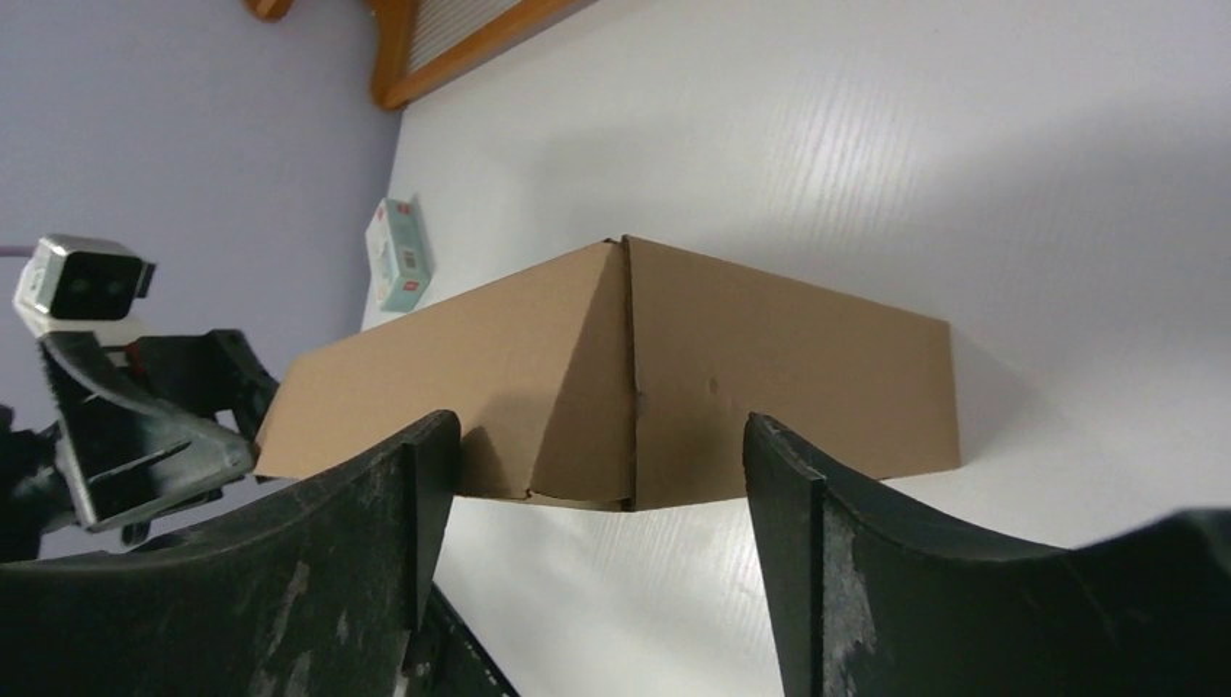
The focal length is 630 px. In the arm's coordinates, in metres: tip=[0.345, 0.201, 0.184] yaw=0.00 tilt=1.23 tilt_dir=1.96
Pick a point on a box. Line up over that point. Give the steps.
Box: pixel (604, 362)
Spot straight below the gripper: (602, 424)
Error right in the image ≈ 0.009 m
Error up in the image ≈ 0.013 m
Image right, in the arm's axes = (cos(yaw), sin(yaw)) = (cos(0.00), sin(0.00)) = (1.000, 0.000)
Image up, in the arm's axes = (-sin(yaw), cos(yaw)) = (0.000, 1.000)
Move = error right · image right + error up · image up = 0.009 · (1.000, 0.000) + 0.013 · (0.000, 1.000) = (0.009, 0.013) m
Target = tip + move = (0.345, 0.201) + (0.009, 0.013) = (0.354, 0.214) m
Length of the move = √(0.009² + 0.013²) = 0.016 m
Lined up to begin with (within 0.02 m)? 0.016 < 0.02, so yes
